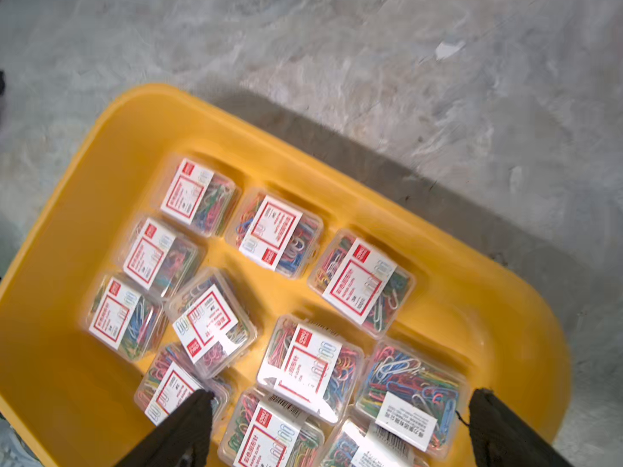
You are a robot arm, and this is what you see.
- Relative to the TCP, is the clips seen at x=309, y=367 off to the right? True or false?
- false
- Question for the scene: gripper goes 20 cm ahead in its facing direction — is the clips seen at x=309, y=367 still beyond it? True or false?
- false
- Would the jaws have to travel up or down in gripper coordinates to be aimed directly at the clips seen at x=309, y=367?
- down
